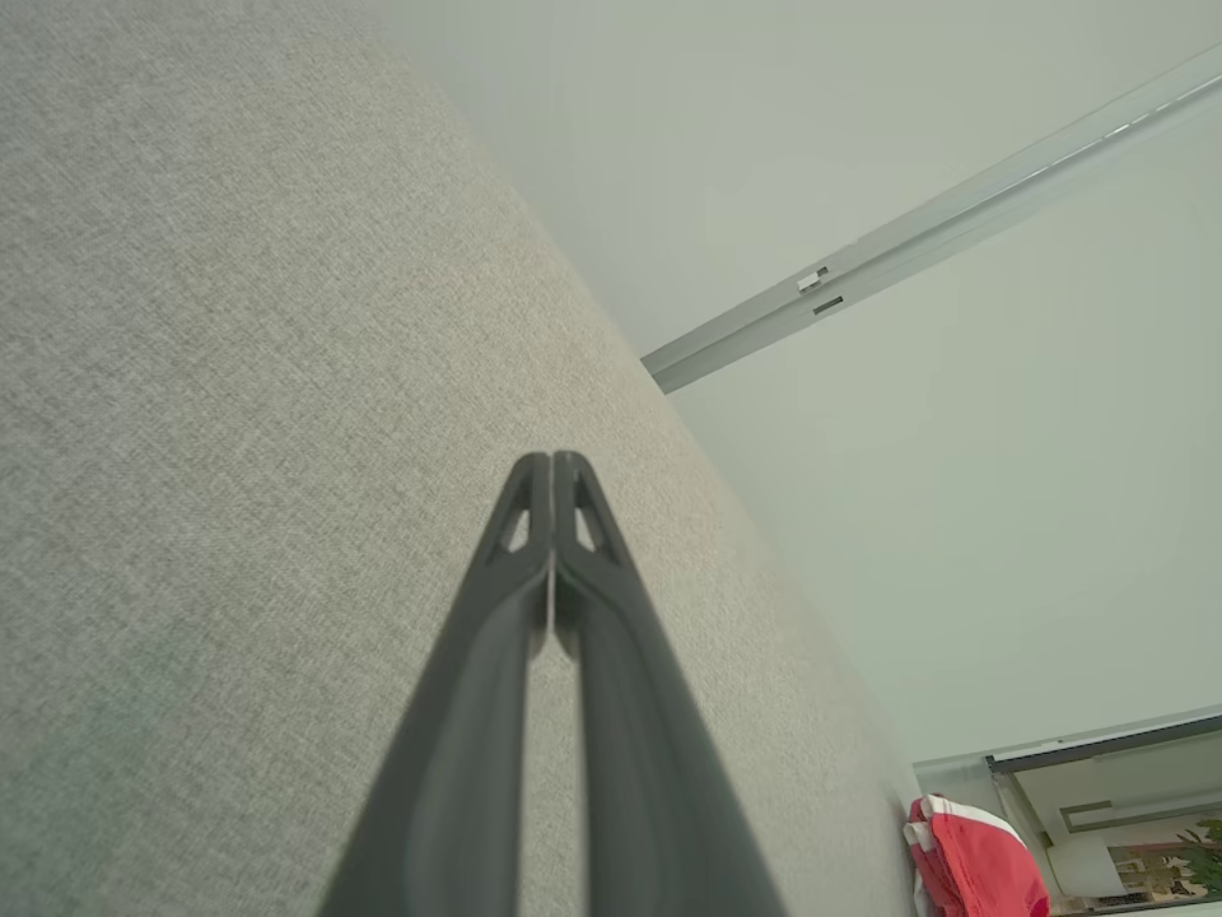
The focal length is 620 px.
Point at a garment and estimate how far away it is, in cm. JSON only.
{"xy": [971, 866], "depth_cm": 43.5}
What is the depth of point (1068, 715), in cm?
103.9
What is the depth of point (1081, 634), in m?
0.940
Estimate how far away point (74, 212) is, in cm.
15.7
